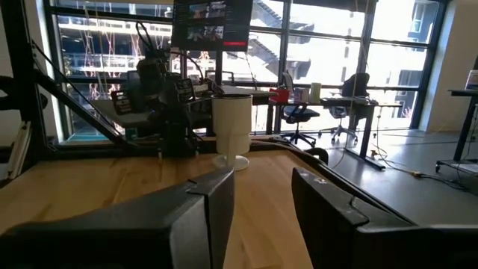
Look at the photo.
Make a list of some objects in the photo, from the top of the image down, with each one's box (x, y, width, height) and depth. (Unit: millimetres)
- black monitor: [172, 0, 80, 52]; 1160 mm
- black office chair: [319, 72, 51, 71]; 3099 mm
- black office chair: [279, 72, 41, 75]; 3119 mm
- red container: [270, 88, 20, 14]; 2534 mm
- white cup: [212, 94, 40, 76]; 599 mm
- black desk: [266, 98, 136, 72]; 2882 mm

